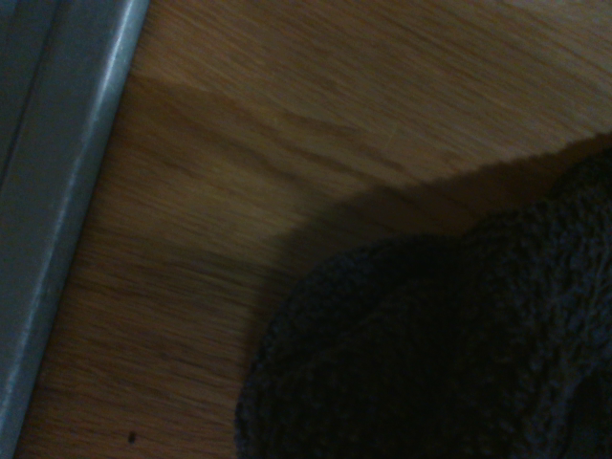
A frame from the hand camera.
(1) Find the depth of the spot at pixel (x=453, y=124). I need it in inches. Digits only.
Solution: 7.4
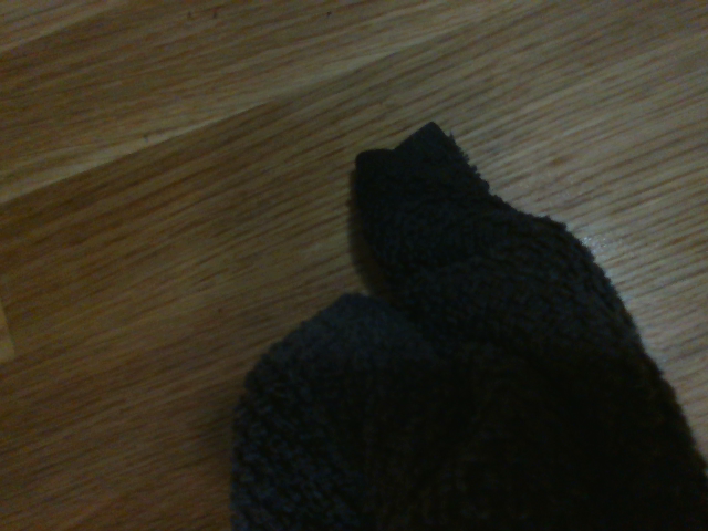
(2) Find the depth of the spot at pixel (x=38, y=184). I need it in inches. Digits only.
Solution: 9.1
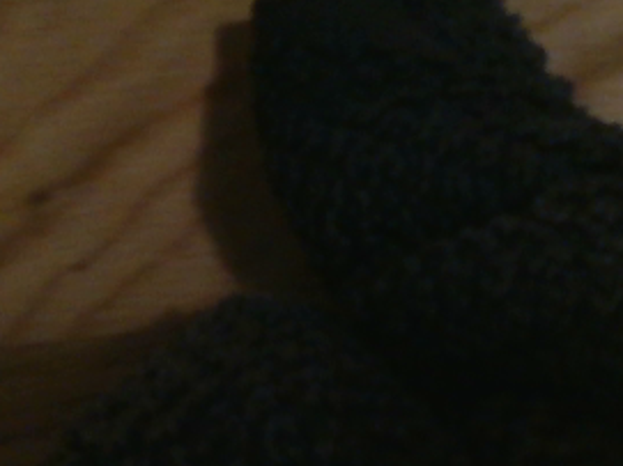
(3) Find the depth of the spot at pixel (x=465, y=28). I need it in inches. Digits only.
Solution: 7.3
